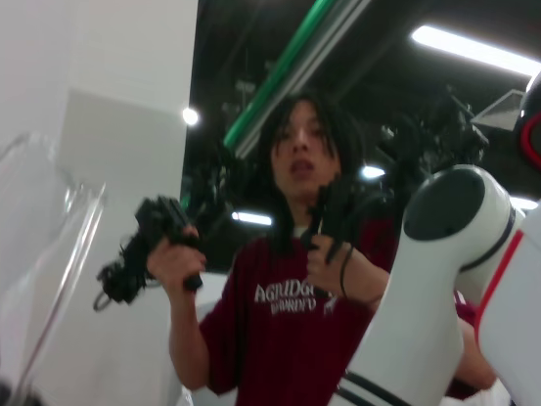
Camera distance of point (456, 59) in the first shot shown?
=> 4.83 metres
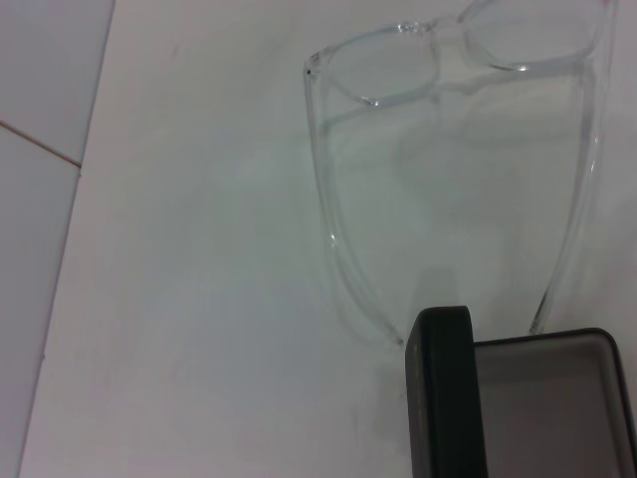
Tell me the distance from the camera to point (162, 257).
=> 0.39 metres
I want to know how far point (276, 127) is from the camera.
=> 0.37 metres
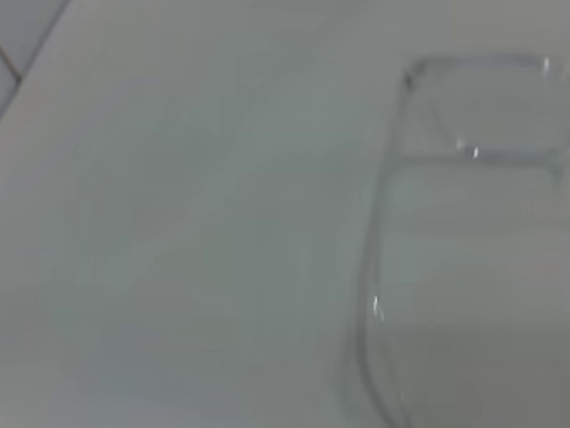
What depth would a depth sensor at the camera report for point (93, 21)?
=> 0.56 metres
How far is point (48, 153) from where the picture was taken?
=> 0.51 metres
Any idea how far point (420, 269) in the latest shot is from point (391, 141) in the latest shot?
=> 0.07 metres
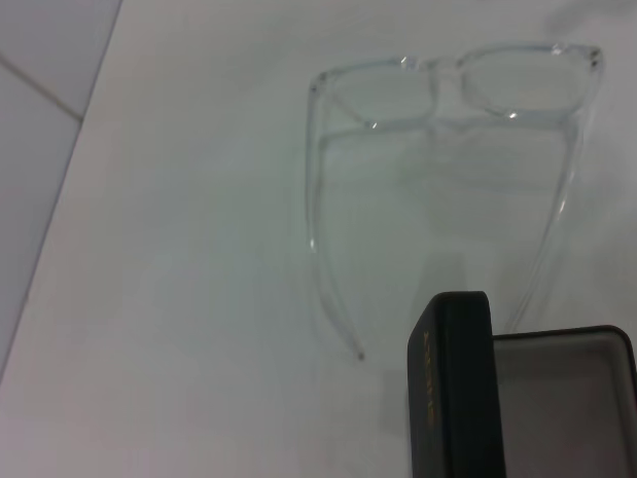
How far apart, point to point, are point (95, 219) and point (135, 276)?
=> 0.07 metres
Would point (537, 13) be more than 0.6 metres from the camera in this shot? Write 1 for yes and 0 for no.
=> 0
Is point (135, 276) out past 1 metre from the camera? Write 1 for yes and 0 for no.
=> 0
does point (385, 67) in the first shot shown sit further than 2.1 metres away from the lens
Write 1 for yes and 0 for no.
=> 1
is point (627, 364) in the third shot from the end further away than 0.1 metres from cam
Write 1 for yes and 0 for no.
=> 1
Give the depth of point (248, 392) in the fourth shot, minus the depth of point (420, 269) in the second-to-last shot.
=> -0.06 metres
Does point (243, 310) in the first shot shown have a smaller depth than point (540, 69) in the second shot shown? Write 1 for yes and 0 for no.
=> 0
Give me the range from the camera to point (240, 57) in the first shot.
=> 4.75 metres
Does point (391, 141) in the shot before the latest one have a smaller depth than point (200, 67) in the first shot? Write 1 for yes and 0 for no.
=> 1
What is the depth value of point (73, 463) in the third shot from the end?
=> 0.36 metres
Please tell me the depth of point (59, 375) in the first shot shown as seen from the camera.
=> 1.67 metres
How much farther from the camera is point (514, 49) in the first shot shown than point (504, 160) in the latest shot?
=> 4.42 metres
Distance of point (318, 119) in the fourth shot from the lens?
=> 0.39 metres
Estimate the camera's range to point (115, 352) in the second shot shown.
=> 0.38 metres
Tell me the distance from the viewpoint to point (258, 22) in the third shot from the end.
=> 0.42 metres
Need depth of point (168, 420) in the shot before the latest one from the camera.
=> 0.39 metres
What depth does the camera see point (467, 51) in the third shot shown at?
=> 0.47 metres
